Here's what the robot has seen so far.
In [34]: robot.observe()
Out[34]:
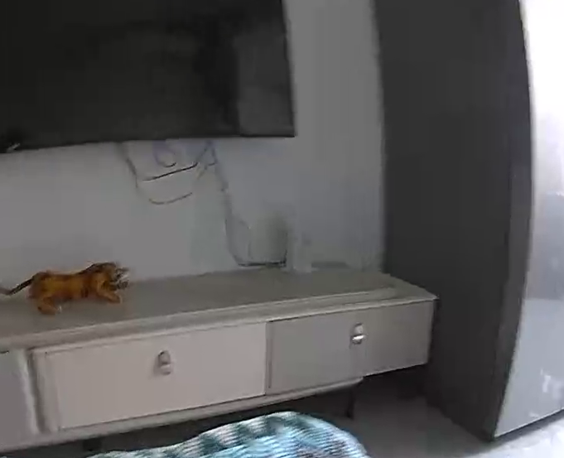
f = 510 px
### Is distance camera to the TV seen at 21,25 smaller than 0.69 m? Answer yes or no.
no

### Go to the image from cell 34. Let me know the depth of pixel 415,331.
about 1.53 m

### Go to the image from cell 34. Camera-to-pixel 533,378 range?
about 1.37 m

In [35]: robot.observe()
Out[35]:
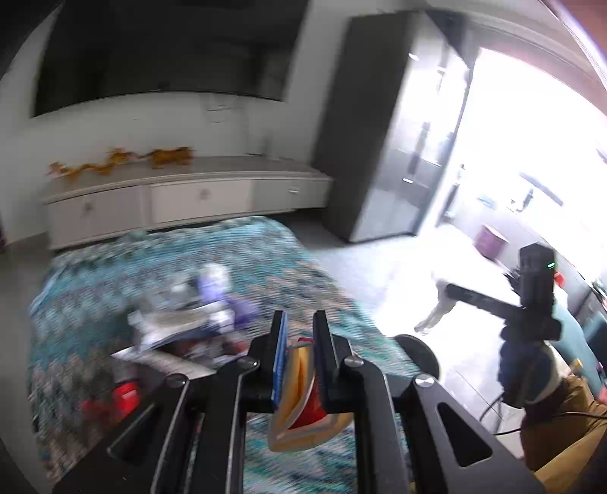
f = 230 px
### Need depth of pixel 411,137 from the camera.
about 1.26 m

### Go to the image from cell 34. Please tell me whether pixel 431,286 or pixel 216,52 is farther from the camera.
pixel 431,286

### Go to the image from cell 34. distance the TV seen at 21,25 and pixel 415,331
about 1.41 m

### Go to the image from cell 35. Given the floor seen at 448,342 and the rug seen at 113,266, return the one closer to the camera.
the rug

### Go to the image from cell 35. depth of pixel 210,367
about 0.25 m

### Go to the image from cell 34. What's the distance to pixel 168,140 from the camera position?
about 1.40 m

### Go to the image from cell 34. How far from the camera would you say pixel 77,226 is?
about 1.31 m

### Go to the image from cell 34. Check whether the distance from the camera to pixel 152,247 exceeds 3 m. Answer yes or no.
no

